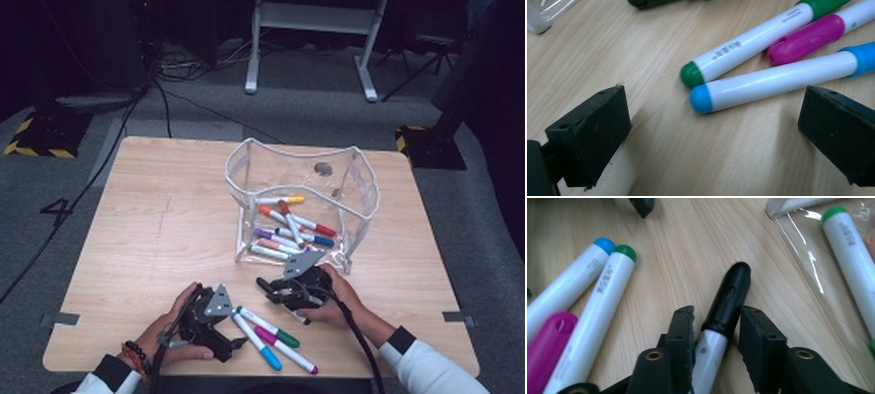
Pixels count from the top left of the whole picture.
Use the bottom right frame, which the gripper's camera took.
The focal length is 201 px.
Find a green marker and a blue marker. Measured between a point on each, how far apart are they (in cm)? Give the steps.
Green marker: at (591, 312), depth ≈ 10.2 cm
Blue marker: at (564, 284), depth ≈ 10.9 cm
Offset in the image plane ≈ 2.4 cm
Depth offset = 10.9 - 10.2 = 0.7 cm
Distance = √(offset in the image plane² + depth offset²) = √(2.4² + 0.7²) = 2.5 cm
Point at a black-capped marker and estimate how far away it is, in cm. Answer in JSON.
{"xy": [727, 297], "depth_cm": 9.4}
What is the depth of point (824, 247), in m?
0.14
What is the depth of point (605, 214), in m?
0.15
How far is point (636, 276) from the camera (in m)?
0.13
